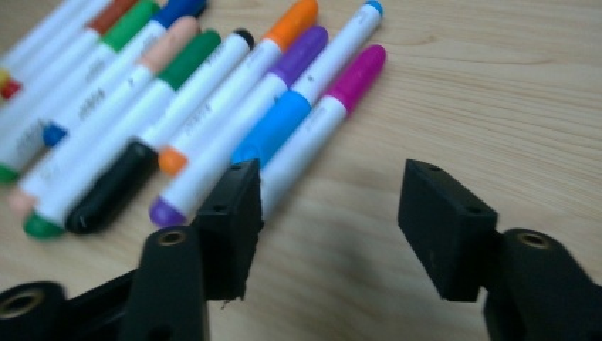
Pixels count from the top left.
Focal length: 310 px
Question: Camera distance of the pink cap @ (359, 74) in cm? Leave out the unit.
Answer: 16.0

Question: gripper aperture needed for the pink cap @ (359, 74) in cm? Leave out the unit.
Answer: 1.5

